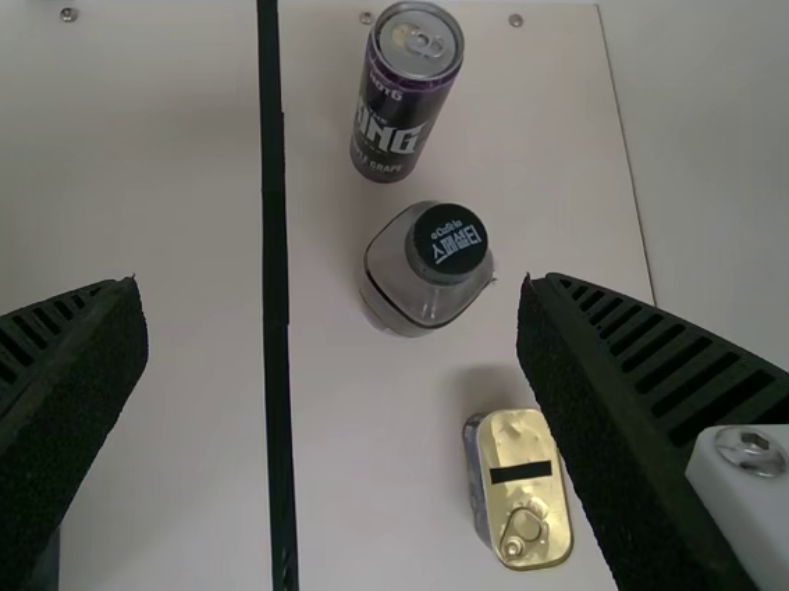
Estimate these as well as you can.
The direct distance between the can seen at [415, 41] and the bottle seen at [427, 270] works out to 13.9 centimeters.
The width across the can seen at [415, 41] works out to 5.3 centimeters.
Looking through the camera, the bottle is about 27.1 centimeters away.
